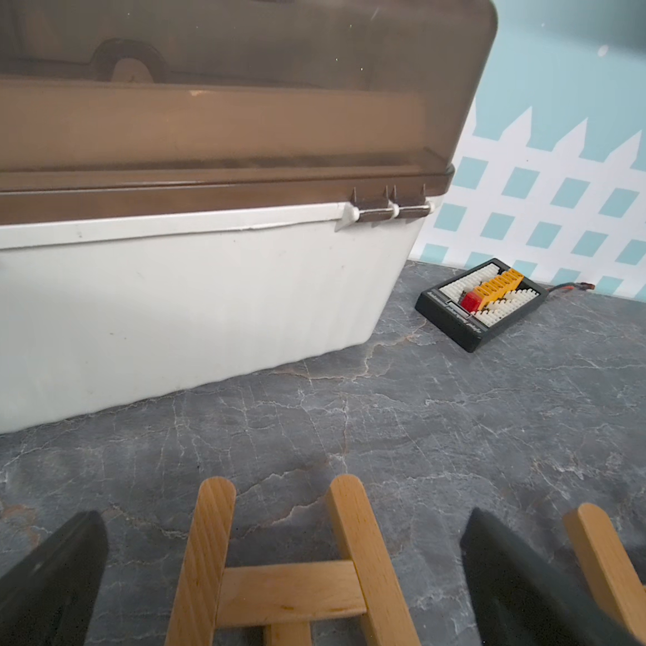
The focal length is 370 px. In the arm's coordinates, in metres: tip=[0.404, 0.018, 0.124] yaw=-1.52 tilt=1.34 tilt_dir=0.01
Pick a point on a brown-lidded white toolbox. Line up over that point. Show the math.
Brown-lidded white toolbox: pixel (100, 324)
Where the gripper would land: (247, 627)
Offset right in the image ≈ -0.084 m
Offset up in the image ≈ 0.098 m
Image right, in the arm's axes = (cos(yaw), sin(yaw)) = (cos(-1.52), sin(-1.52)) = (0.051, -0.999)
Image up, in the arm's axes = (-sin(yaw), cos(yaw)) = (0.999, 0.051)
Move = offset right × image right + offset up × image up = -0.084 × (0.051, -0.999) + 0.098 × (0.999, 0.051) = (0.094, 0.089) m
Target = tip + move = (0.404, 0.018) + (0.094, 0.089) = (0.498, 0.107) m
Distance to move = √(0.094² + 0.089²) = 0.129 m
Lined up before the move (within 0.02 m)? 0.129 ≥ 0.02, so no
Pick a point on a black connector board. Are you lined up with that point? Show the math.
Black connector board: pixel (482, 304)
Where the gripper would land: (247, 627)
Offset right in the image ≈ 0.203 m
Offset up in the image ≈ 0.236 m
Image right, in the arm's axes = (cos(yaw), sin(yaw)) = (cos(-1.52), sin(-1.52)) = (0.051, -0.999)
Image up, in the arm's axes = (-sin(yaw), cos(yaw)) = (0.999, 0.051)
Move = offset right × image right + offset up × image up = 0.203 × (0.051, -0.999) + 0.236 × (0.999, 0.051) = (0.246, -0.191) m
Target = tip + move = (0.404, 0.018) + (0.246, -0.191) = (0.650, -0.173) m
Distance to move = √(0.246² + (-0.191)²) = 0.311 m
Lined up (within 0.02 m)? 0.311 ≥ 0.02, so no
